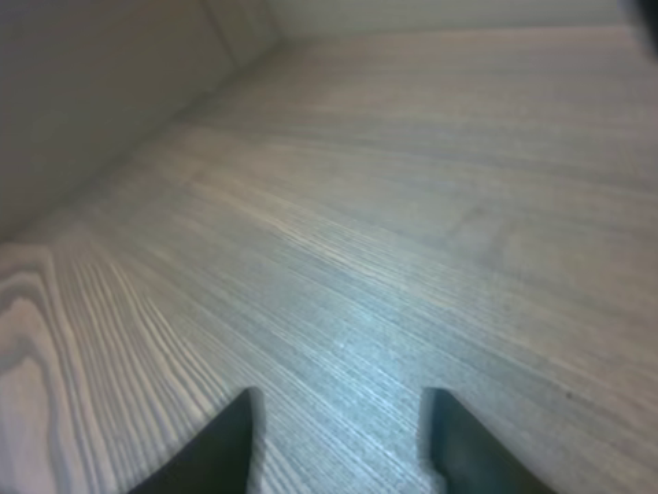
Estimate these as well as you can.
### Is distance camera to point (606, 34) smaller than 60 cm? Return JSON.
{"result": true}

### Now find how far point (590, 397) is from point (606, 34). Give it in cm. Return JSON.
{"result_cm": 39.3}

### Point (601, 258) is further than point (590, 397) by how much (cm)? Return JSON.
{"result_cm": 4.9}

### Check if point (273, 139) is closer to camera than point (536, 342). Return JSON.
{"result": false}

### How far off is point (528, 172) from whoever took this picture (cm)? Return JSON.
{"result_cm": 34.1}

### I need the actual distance from point (587, 273) to point (601, 258), not the on-screen one. Give it in cm. Return JSON.
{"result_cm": 1.4}

### please estimate depth for point (587, 273)
Give it in cm. Return JSON.
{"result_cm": 26.0}

### Tell me the distance between point (273, 139) and point (536, 342). Give it in cm. Return JSON.
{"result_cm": 41.4}

